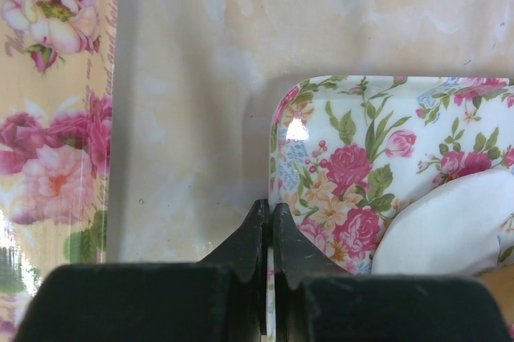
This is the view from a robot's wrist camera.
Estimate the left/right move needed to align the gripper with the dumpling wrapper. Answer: 4.2 inches to the right
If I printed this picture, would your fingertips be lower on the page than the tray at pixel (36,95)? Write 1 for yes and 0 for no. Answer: 1
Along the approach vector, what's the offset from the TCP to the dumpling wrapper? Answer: about 0.4 inches
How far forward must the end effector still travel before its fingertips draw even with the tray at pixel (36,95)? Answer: about 0.4 inches
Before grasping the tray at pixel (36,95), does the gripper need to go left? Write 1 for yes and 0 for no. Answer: 1
